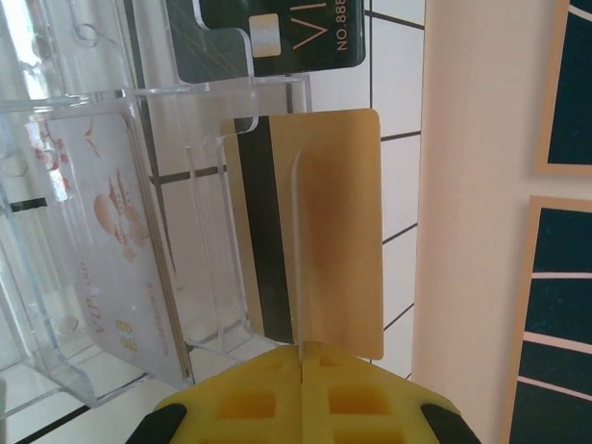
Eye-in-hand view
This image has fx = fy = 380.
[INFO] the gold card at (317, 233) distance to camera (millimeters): 124
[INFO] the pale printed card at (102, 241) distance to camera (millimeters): 120
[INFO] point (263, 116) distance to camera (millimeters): 121
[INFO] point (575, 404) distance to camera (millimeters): 393
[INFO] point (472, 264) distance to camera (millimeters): 424
